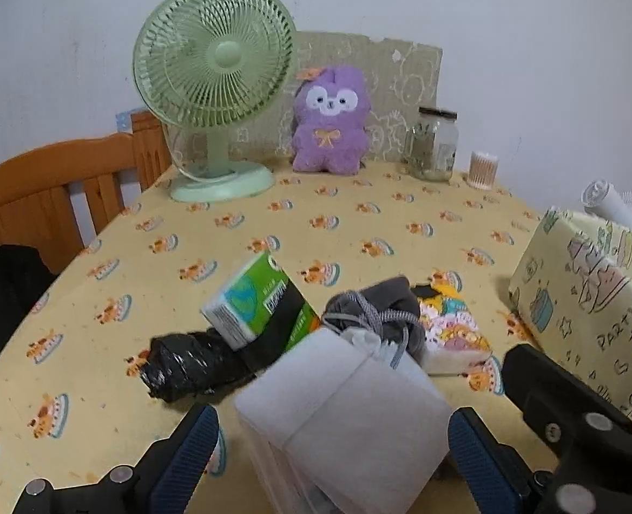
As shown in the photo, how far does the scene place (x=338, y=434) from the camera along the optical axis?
0.382 feet

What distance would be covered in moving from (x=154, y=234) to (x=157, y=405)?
256 millimetres

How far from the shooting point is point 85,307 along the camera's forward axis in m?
0.26

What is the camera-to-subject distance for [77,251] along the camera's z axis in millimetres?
726

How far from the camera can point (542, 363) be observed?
2.98 inches

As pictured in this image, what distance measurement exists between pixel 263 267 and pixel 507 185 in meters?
0.75

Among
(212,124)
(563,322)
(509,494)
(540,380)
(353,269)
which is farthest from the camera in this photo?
(212,124)

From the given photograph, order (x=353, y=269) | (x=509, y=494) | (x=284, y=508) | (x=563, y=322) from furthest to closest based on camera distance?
(x=353, y=269) → (x=563, y=322) → (x=284, y=508) → (x=509, y=494)

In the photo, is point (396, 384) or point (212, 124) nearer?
point (396, 384)

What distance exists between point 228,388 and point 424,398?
0.387ft

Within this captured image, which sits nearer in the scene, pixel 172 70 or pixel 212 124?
pixel 172 70

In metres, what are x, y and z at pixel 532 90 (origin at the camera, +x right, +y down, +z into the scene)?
(0.485, -0.417, 0.589)

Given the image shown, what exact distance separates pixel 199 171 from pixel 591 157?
94.6 centimetres

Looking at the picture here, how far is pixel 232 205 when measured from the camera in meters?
0.46

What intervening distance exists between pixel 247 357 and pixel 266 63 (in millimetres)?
381

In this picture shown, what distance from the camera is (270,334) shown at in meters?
0.17

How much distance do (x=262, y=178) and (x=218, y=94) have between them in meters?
0.18

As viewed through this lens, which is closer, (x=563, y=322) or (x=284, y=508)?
(x=284, y=508)

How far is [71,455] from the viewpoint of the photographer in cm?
13.2

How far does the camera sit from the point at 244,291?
0.17 m

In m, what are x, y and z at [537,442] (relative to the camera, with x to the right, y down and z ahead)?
(0.136, 0.107, 0.147)

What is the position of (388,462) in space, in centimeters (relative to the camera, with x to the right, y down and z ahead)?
(2.8, 7.9, 11.1)

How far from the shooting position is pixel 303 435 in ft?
0.38
